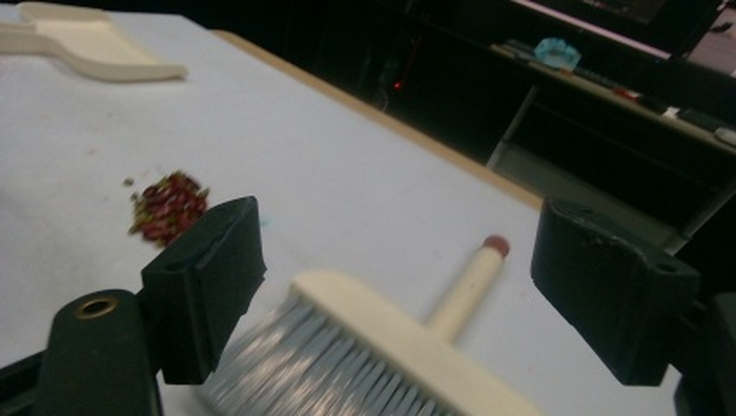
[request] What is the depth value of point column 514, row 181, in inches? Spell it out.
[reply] sixty-six inches
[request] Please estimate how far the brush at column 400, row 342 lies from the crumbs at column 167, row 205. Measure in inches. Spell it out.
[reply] seven inches
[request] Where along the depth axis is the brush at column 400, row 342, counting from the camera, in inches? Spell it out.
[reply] eight inches
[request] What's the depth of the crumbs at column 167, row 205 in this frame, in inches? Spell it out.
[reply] ten inches
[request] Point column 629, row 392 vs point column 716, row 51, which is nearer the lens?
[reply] point column 629, row 392
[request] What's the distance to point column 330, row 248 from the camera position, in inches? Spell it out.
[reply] eleven inches
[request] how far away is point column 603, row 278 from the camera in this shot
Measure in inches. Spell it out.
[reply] three inches
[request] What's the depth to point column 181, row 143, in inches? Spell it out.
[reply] thirteen inches
